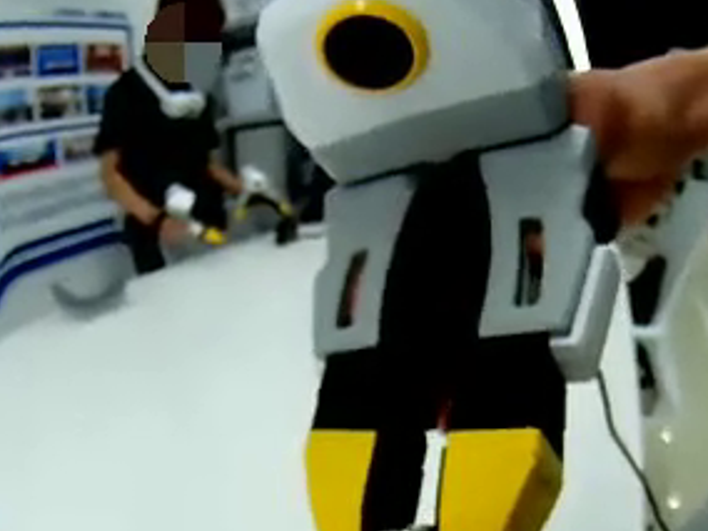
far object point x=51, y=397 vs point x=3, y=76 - Point x=3, y=76.
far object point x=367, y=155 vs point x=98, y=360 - Point x=98, y=360.
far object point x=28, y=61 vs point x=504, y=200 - Point x=28, y=61.
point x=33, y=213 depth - 2103 millimetres.
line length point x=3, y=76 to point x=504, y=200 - 2491 millimetres.
